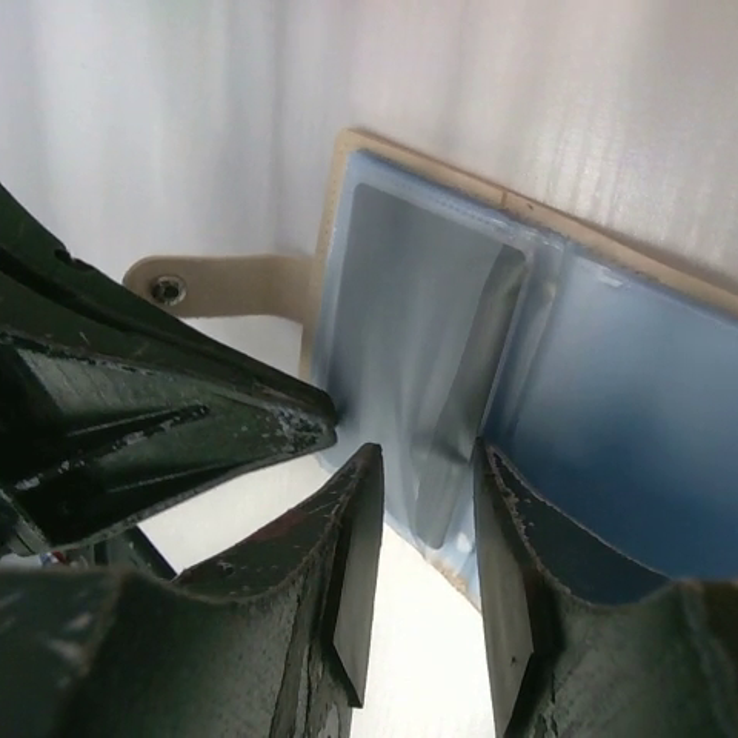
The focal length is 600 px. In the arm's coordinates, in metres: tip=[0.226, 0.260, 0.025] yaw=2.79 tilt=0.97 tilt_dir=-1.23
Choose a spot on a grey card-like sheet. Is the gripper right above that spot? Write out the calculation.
Grey card-like sheet: pixel (460, 371)
Spot straight below the gripper: (452, 448)
Error right in the picture ≈ 0.002 m
Error up in the picture ≈ 0.021 m
Picture right, in the arm's axes = (cos(yaw), sin(yaw)) = (cos(2.79), sin(2.79)) = (-0.939, 0.344)
Picture up, in the arm's axes = (-sin(yaw), cos(yaw)) = (-0.344, -0.939)
Move = error right × picture right + error up × picture up = 0.002 × (-0.939, 0.344) + 0.021 × (-0.344, -0.939) = (-0.009, -0.019) m
Target = tip + move = (0.226, 0.260) + (-0.009, -0.019) = (0.217, 0.241) m
Length of the move = √((-0.009)² + (-0.019)²) = 0.021 m
Lined up (within 0.02 m)? 0.021 ≥ 0.02, so no
